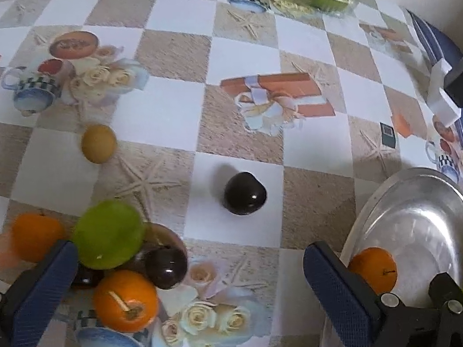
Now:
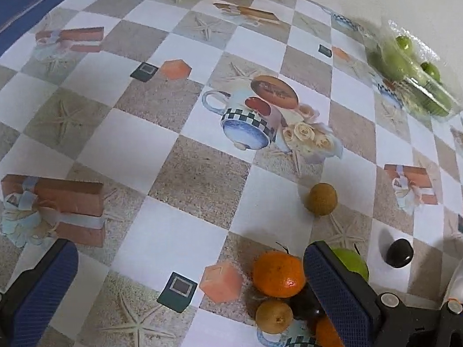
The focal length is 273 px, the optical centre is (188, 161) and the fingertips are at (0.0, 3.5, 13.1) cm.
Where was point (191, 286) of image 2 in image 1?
out of view
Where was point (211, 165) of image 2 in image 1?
out of view
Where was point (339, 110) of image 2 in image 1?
[154, 37]
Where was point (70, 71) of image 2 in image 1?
out of view
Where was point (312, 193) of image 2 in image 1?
[84, 139]
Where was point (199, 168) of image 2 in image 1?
out of view
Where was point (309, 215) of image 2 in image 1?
[92, 166]
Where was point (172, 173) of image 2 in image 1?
out of view
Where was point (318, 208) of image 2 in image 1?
[91, 155]
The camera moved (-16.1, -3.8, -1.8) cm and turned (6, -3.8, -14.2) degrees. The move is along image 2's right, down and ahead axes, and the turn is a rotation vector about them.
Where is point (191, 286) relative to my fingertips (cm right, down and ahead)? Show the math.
Match in image 1: out of view, so can't triangulate
Depth by eye ≈ 17.7 cm
Right of the camera ≈ 0.2 cm
Down from the camera ≈ 8.8 cm
Offset = (right, down, depth) - fingertips = (0.2, 8.8, 17.7) - (0.0, 3.5, 13.1) = (0.2, 5.3, 4.6) cm
Between the fingers? no
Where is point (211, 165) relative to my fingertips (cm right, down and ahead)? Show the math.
Match in image 1: out of view, so can't triangulate
Depth by eye ≈ 22.4 cm
Right of the camera = (x - centre x) · depth / focal length = (211 - 188) · 22.4 / 273 = 1.9 cm
Down from the camera = (y - centre y) · depth / focal length = (165 - 161) · 22.4 / 273 = 0.3 cm
Offset = (right, down, depth) - fingertips = (1.9, 0.3, 22.4) - (0.0, 3.5, 13.1) = (1.9, -3.2, 9.3) cm
Between the fingers? no
